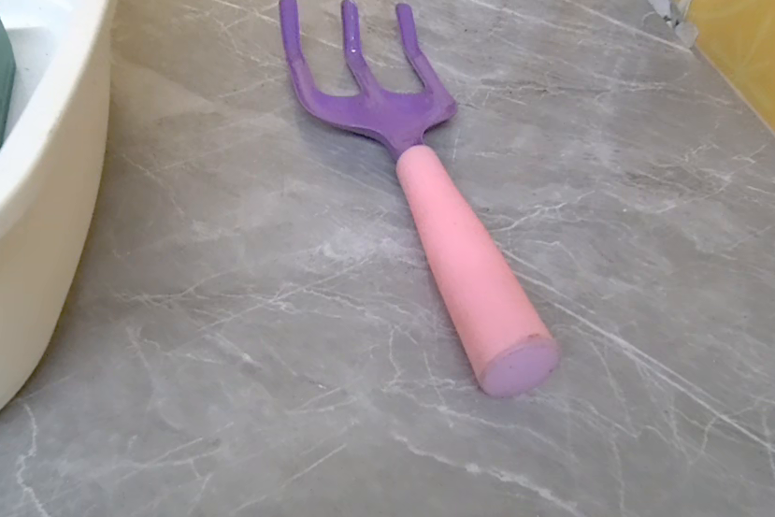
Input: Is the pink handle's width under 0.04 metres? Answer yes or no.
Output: Yes.
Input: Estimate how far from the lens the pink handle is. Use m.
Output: 0.191 metres.
